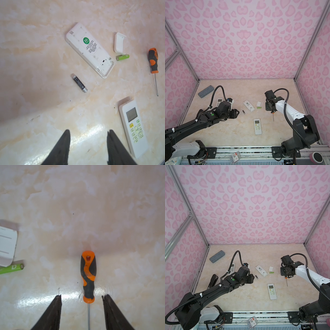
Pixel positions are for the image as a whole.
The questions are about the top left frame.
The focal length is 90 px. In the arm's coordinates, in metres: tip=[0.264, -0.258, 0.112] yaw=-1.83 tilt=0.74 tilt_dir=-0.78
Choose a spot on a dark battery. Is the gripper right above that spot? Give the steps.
Dark battery: at (79, 83)
Where the gripper would land: (66, 117)
Gap right in the image ~ 0.024 m
Gap up in the image ~ 0.065 m
Image right, in the arm's axes = (cos(yaw), sin(yaw)) = (cos(-1.83), sin(-1.83)) = (-0.256, -0.967)
Image up, in the arm's axes = (-sin(yaw), cos(yaw)) = (0.967, -0.256)
Move = gap right * image right + gap up * image up = 0.024 * (-0.256, -0.967) + 0.065 * (0.967, -0.256) = (0.057, -0.040) m
New position = tip + move = (0.264, -0.258) + (0.057, -0.040) = (0.321, -0.298) m
Distance to move = sqrt(0.057**2 + (-0.040)**2) = 0.070 m
Lined up (within 0.02 m)? 0.070 >= 0.02, so no
